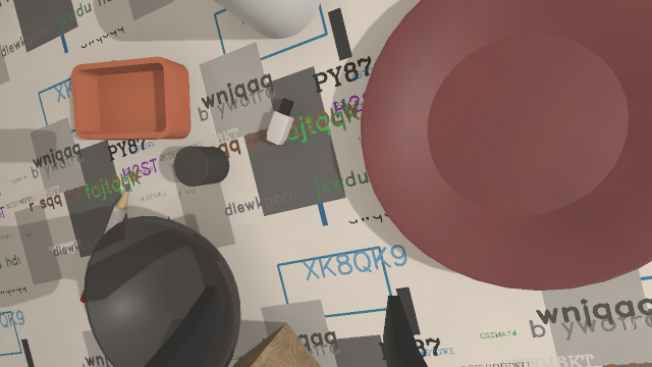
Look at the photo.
[request] Give me the range from the camera to the plate at x=517, y=138. No need to be exact.
[reply] 23cm.
[request] From the camera, how far is the tray at x=131, y=100? No need to be exact.
[reply] 32cm.
[request] Can you tell if the surface at x=436, y=9 is closer to the camera than the surface at x=193, y=301?
[reply] Yes.
[request] Can you tell me which is farther away, the bowl at x=155, y=289 or the plug at x=280, y=123?
[reply] The bowl.
[request] What is the distance between the camera and the surface at x=511, y=32? No need to be exact.
[reply] 22cm.
[request] camera to the cylinder at x=201, y=165 distance pls
No need to be exact.
[reply] 27cm.
[request] From the surface at x=511, y=32, how far is the plug at x=280, y=123? No need to be exact.
[reply] 17cm.
